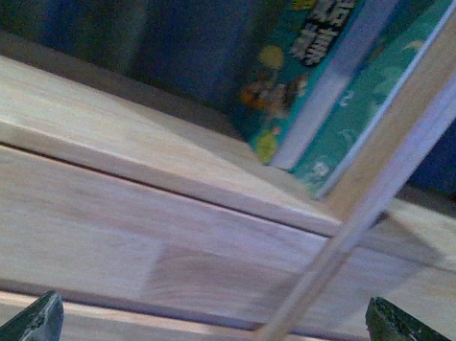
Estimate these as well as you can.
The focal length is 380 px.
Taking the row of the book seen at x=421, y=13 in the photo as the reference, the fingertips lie below it.
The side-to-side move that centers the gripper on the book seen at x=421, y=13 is 0.207 m to the right.
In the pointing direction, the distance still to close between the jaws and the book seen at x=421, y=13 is 0.309 m.
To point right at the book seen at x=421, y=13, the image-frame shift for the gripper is up.
